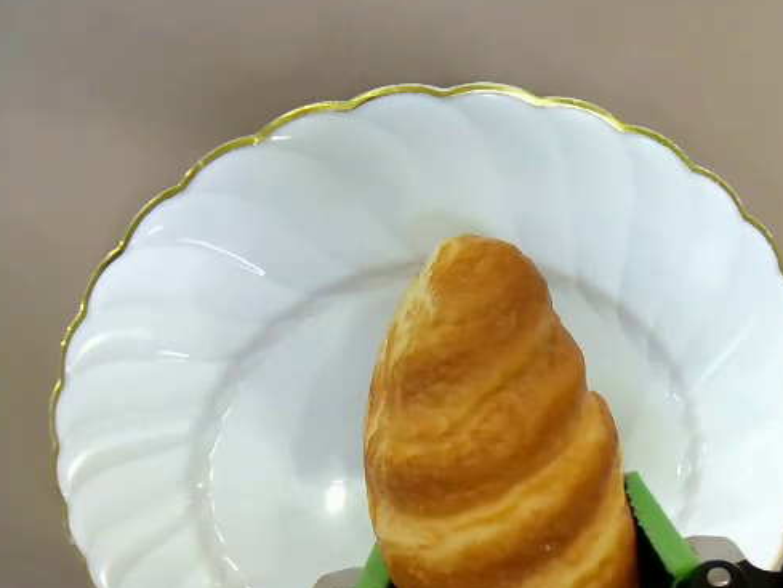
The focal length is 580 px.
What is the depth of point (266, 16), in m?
0.113
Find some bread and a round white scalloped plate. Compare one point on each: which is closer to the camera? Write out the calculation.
Bread: pixel (505, 531), depth ≈ 9.7 cm
Round white scalloped plate: pixel (226, 332), depth ≈ 13.0 cm
Comparison: 9.7 < 13.0
Closer: bread
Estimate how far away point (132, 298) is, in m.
0.121
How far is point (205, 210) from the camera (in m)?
0.117
